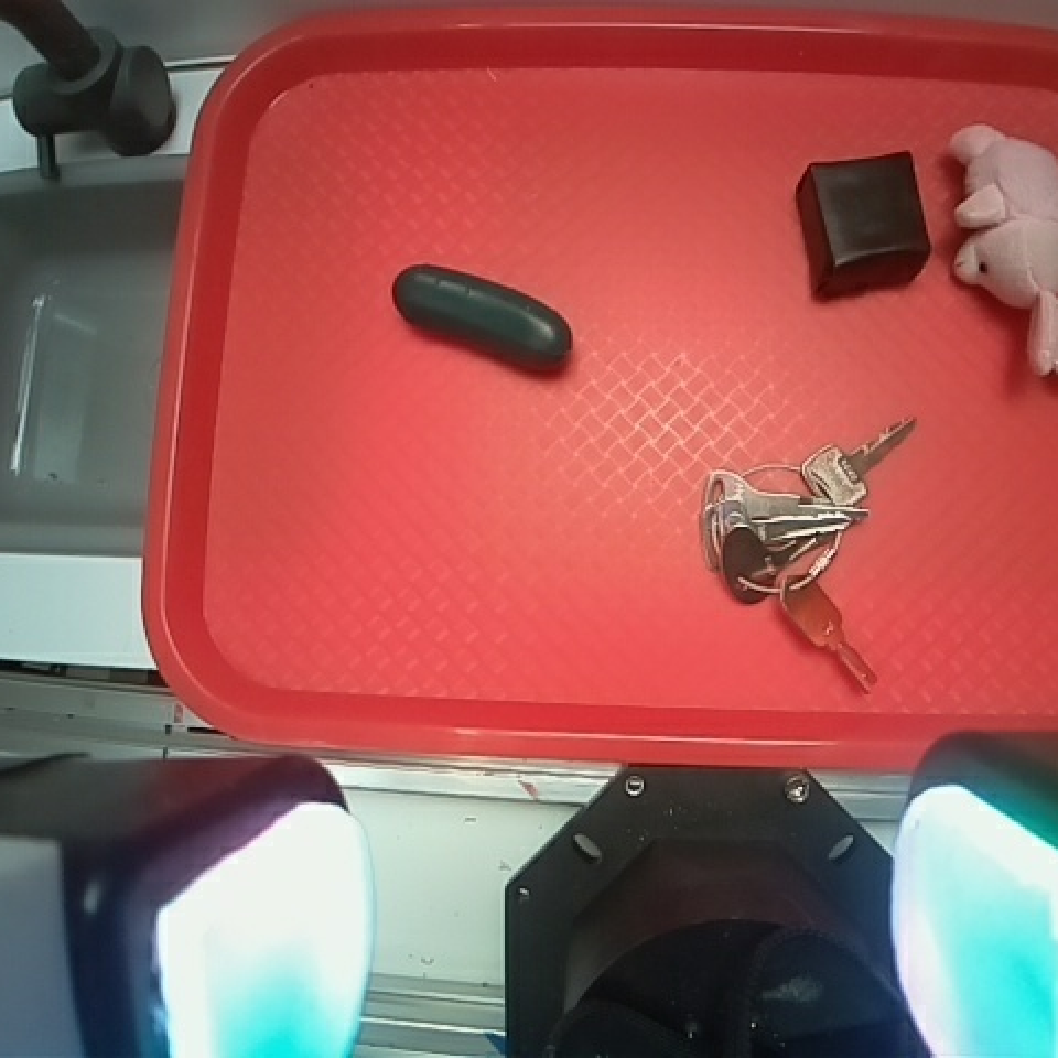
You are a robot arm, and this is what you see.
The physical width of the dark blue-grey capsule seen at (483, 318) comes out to 2.7 centimeters.
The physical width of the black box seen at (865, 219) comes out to 4.6 centimeters.
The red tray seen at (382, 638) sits 28.7 centimeters from the camera.
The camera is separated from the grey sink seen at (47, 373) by 31.9 centimeters.
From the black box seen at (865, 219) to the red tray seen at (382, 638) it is 24.8 centimeters.
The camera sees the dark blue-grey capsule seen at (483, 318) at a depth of 28.3 centimeters.
